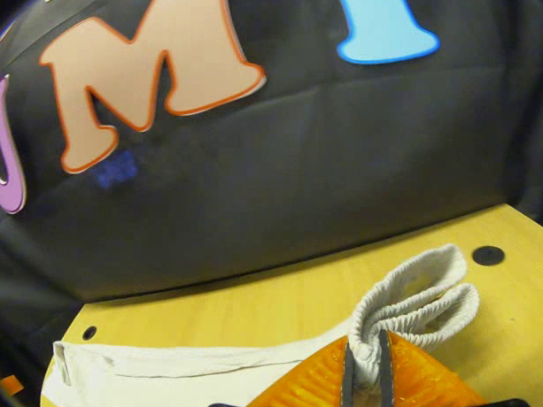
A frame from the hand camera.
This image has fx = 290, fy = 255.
Operator: The surface at 221,289: less than 40in from camera? (Y/N)
Robot: Y
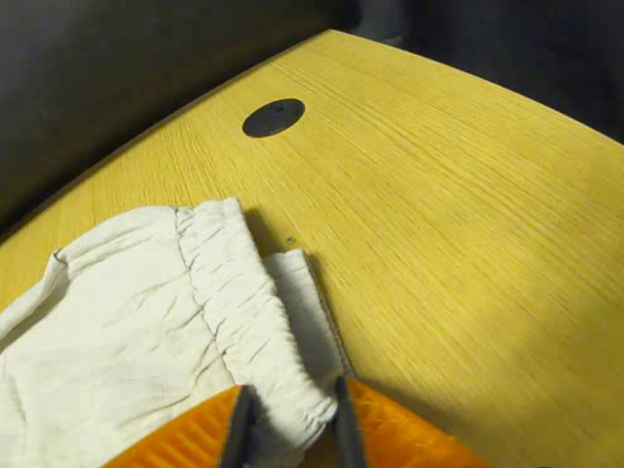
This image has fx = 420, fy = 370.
Operator: The surface at 101,149: less than 9.9in from camera? (Y/N)
Robot: N
